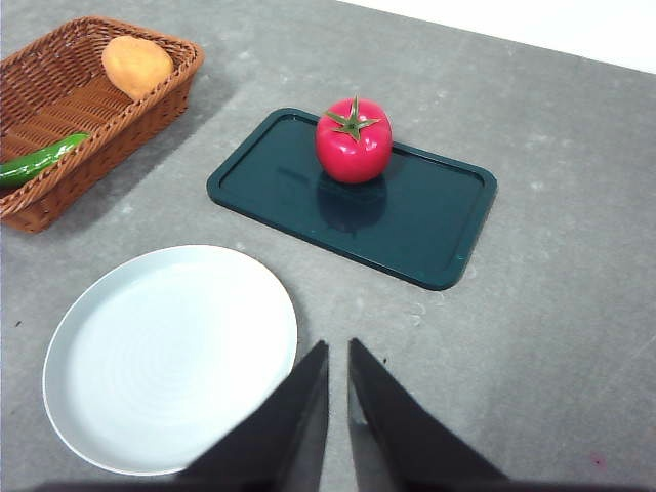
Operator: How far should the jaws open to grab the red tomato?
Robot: The width across the red tomato works out to 7.4 cm.
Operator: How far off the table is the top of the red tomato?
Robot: Measured up from the table, the highest point of the red tomato is at 7.5 cm.
